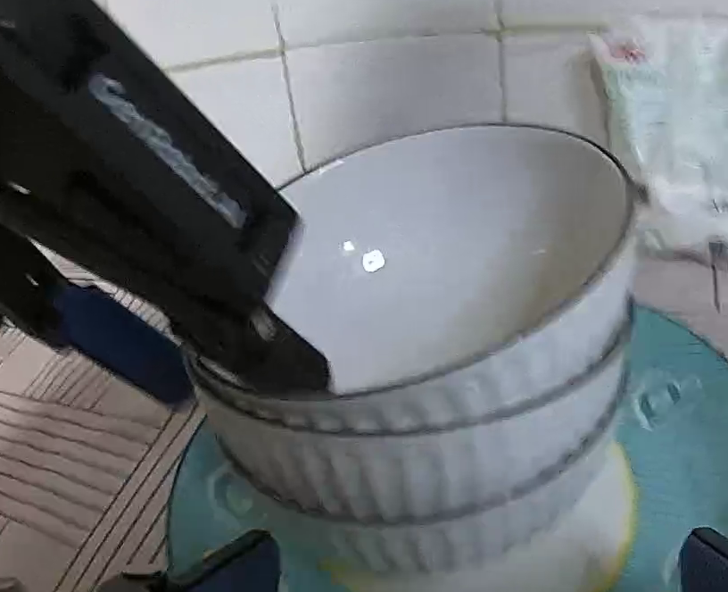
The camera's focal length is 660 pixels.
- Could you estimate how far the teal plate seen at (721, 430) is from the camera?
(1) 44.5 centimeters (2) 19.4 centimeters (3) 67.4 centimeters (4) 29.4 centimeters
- (2)
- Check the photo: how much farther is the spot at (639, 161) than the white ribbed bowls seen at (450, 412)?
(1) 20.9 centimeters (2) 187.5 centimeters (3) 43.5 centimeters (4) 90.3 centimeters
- (1)
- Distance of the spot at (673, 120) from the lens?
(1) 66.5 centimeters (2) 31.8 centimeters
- (2)
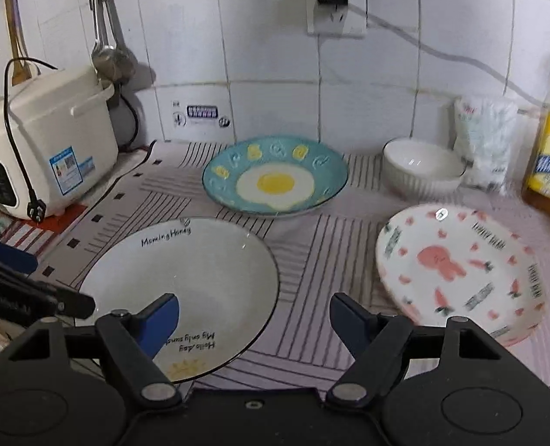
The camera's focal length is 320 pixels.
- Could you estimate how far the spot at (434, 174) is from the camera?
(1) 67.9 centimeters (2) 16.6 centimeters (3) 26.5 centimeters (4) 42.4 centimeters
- (4)
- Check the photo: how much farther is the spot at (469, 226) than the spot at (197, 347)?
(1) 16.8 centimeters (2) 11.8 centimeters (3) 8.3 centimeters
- (3)
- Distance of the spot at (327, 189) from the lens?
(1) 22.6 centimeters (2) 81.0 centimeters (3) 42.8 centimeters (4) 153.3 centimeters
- (3)
